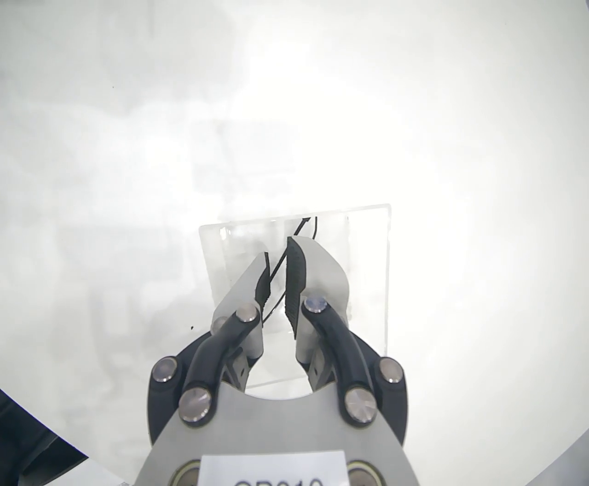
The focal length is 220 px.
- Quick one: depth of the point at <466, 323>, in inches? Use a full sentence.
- The point at <466, 323> has a depth from the camera of 7.5 in.
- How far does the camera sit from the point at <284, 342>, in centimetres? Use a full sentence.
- Relative to the camera, the point at <284, 342> sits at a depth of 17.1 cm.
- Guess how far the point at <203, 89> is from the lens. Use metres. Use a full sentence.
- In camera coordinates, the point at <203, 89> has a depth of 0.125 m.
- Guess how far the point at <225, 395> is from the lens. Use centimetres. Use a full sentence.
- The distance between the lens and the point at <225, 395> is 6.0 cm.
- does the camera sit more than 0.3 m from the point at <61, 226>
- no
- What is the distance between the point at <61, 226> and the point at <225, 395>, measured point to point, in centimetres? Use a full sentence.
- Measured point to point, the point at <61, 226> and the point at <225, 395> are 15.1 cm apart.
